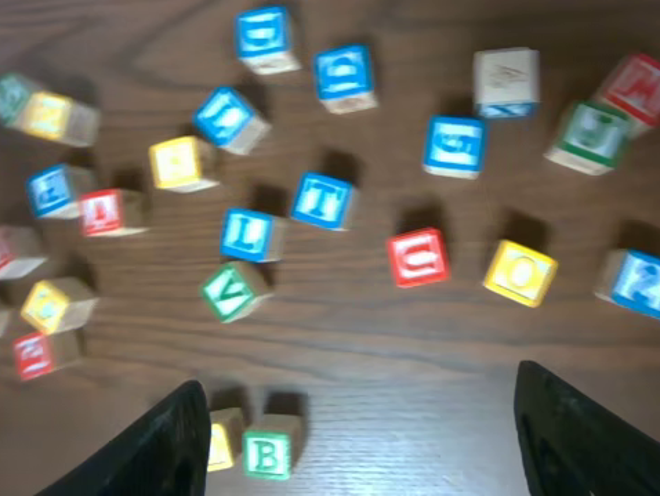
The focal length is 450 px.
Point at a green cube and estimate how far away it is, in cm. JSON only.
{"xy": [593, 141], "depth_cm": 24.6}
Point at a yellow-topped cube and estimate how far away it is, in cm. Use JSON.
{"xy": [522, 270], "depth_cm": 25.4}
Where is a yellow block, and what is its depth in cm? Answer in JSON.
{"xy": [46, 303], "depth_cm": 31.9}
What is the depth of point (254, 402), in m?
0.319
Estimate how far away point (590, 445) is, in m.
0.066
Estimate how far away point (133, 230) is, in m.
0.321
